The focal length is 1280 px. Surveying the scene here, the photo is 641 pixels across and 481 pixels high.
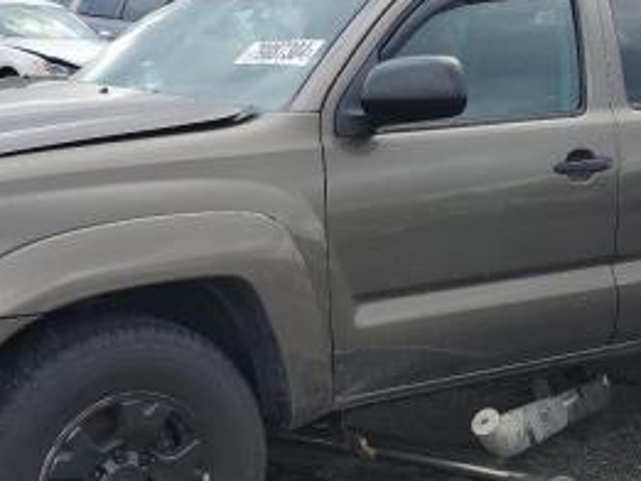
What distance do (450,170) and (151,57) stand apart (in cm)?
121

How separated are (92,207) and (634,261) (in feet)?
6.31

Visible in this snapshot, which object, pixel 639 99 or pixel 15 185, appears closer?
pixel 15 185

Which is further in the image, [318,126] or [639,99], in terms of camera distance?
[639,99]

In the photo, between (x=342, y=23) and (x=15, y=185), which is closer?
(x=15, y=185)

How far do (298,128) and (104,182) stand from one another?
1.96 ft

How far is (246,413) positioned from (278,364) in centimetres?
18

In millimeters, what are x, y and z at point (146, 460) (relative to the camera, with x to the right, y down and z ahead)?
(-441, 557, 3217)

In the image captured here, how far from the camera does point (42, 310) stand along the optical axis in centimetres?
301

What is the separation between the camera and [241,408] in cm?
333

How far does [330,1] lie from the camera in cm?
397

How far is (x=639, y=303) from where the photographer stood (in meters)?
4.20

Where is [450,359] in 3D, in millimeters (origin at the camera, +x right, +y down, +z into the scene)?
(388, 355, 3781)

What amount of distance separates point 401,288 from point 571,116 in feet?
2.80

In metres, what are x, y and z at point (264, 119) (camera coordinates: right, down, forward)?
(-0.15, -0.33, 3.51)

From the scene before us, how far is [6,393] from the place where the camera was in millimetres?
3011

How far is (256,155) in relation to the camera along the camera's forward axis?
340 centimetres

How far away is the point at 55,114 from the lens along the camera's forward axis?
3.53 m

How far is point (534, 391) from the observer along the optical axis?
4.50m

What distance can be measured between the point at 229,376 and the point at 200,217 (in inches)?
16.8

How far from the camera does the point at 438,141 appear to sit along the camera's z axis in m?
3.71
